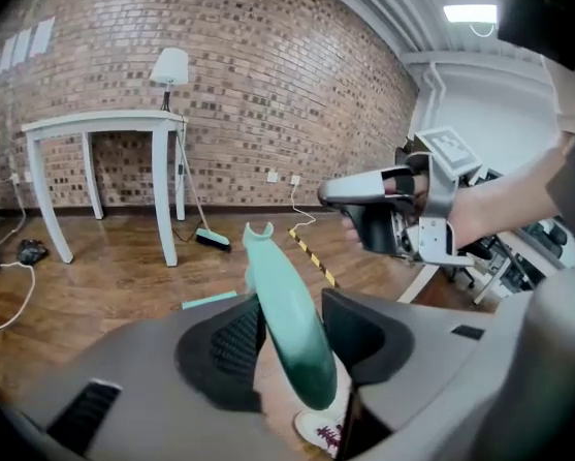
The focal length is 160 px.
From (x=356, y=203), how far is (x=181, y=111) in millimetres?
1203

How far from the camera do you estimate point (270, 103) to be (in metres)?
0.95

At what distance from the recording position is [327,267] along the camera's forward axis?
102.1 cm

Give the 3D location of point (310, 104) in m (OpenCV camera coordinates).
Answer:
(0.201, -1.054, 1.068)

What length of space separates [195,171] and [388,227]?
4.030 ft

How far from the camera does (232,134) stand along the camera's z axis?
38.10 inches

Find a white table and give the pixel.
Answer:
[103,123]

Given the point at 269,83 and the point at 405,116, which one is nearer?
the point at 269,83

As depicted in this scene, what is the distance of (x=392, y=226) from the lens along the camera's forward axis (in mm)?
139

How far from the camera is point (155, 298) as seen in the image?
0.54 m

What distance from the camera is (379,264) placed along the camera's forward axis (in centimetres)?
116.6

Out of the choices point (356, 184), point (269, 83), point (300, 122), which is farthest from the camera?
point (300, 122)

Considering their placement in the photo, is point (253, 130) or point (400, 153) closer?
point (253, 130)

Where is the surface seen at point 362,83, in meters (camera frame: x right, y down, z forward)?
(0.797, -1.488, 1.104)

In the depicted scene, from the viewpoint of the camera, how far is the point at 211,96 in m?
0.75

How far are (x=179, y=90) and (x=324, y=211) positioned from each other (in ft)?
5.86

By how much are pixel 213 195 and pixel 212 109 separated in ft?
2.14

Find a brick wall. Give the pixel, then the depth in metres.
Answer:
(258, 90), 0.849 metres

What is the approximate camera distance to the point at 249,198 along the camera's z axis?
4.336 feet
